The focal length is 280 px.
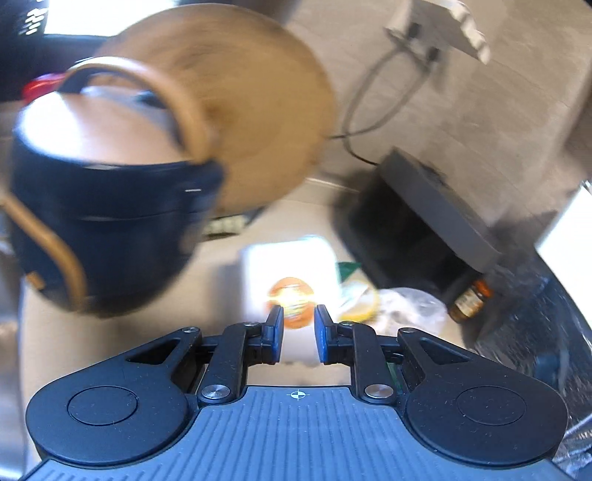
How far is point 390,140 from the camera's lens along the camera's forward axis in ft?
2.173

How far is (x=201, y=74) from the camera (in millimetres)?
307

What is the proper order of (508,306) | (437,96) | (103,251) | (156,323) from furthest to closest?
(437,96), (508,306), (156,323), (103,251)

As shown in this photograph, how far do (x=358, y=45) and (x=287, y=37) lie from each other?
186 millimetres

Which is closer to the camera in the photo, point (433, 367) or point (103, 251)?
point (433, 367)

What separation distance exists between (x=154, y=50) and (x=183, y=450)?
41.2 cm

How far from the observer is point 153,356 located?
77 millimetres

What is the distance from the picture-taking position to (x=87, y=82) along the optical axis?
0.536 feet

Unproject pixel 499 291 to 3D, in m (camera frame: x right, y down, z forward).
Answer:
(0.508, 0.110, 0.552)

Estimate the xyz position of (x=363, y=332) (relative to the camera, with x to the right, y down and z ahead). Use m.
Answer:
(0.025, 0.032, 0.099)

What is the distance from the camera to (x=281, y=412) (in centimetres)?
5.6

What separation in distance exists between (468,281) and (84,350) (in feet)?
1.902

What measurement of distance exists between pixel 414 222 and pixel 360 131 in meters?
0.273

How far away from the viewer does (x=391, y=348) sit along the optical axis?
0.301ft

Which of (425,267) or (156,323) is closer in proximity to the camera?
(156,323)

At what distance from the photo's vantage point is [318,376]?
31.5 centimetres

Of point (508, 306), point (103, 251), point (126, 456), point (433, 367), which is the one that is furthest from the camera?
point (508, 306)

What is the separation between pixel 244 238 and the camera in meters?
0.452

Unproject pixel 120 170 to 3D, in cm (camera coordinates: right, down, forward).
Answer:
(-10.0, -4.3, 13.0)

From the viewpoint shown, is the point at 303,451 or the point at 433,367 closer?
the point at 303,451

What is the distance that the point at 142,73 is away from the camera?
0.148 metres

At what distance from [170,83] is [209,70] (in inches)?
7.64

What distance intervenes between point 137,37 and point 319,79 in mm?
283
